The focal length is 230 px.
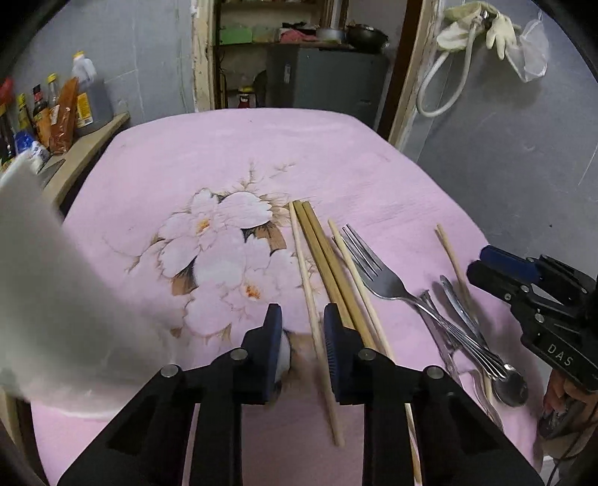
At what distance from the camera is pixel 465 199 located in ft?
2.16

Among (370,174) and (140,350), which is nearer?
(140,350)

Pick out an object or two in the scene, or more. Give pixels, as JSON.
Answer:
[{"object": "large dark jug", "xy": [89, 97]}, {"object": "counter", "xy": [93, 142]}]

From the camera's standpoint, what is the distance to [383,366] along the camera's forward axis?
7.2 centimetres

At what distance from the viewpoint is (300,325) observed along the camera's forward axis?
13.6 centimetres

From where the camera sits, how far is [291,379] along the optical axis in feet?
0.38

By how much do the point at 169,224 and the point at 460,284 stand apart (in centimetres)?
25.5

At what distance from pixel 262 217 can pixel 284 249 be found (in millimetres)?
36

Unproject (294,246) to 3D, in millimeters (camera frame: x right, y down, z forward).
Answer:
(-4, -4, 175)

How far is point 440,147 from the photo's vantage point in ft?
2.31

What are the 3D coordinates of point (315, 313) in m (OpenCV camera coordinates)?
(0.010, 0.038, 0.142)

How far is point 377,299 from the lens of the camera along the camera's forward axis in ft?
0.50

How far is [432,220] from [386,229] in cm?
5.9

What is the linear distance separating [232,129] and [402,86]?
0.74m

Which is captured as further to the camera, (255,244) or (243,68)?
(243,68)

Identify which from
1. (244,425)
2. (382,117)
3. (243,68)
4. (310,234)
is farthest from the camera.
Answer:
(243,68)

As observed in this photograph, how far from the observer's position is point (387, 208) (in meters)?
0.21

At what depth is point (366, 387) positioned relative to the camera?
0.07m
